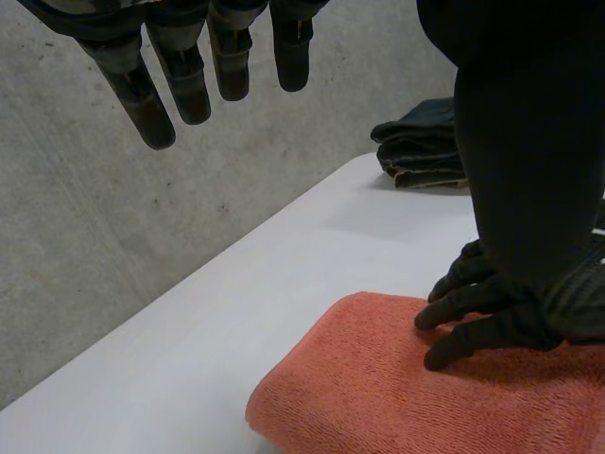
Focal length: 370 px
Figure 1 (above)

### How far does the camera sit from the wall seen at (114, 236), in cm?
61.5

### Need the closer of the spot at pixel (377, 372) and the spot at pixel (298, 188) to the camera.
spot at pixel (377, 372)

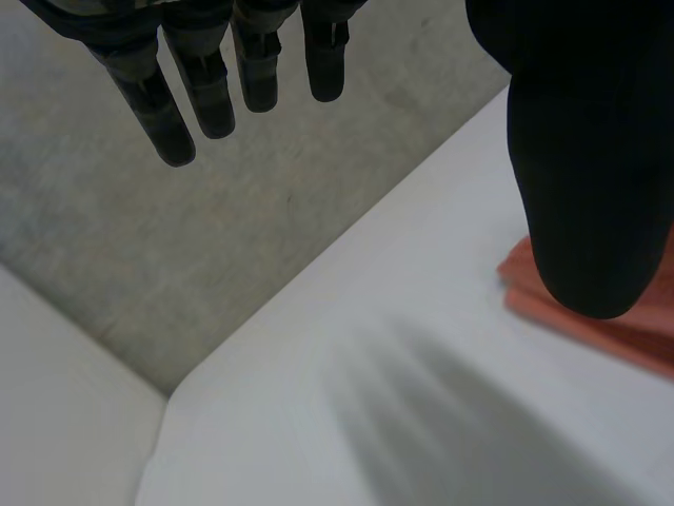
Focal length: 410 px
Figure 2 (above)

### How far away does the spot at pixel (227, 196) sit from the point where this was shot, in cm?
62.3

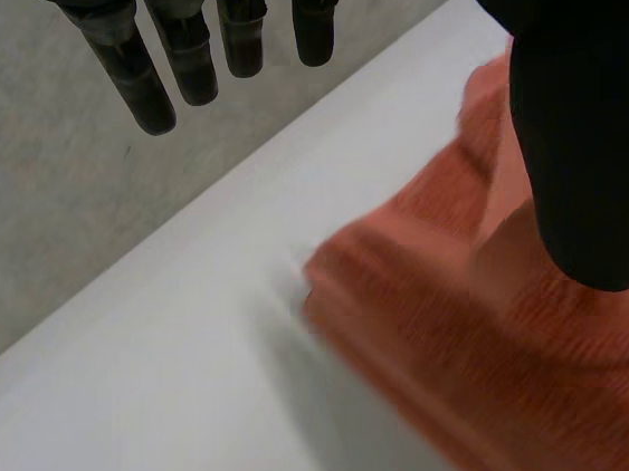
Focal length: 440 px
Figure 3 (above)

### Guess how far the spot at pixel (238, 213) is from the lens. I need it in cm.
46.1

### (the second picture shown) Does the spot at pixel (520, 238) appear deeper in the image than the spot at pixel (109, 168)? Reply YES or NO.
NO

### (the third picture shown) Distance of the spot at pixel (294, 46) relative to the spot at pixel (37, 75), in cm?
32.0

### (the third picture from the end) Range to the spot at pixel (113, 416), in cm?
42.1

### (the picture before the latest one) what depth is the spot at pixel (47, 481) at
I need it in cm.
37.6

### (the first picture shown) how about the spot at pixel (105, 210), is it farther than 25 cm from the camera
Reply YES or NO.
YES

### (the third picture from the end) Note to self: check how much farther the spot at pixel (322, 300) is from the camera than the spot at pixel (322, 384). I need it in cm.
19.4

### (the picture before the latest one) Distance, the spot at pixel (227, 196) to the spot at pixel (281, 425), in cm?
37.4

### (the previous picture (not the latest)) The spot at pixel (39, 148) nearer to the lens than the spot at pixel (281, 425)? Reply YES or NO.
NO

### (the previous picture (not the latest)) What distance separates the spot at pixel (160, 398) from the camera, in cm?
63.0

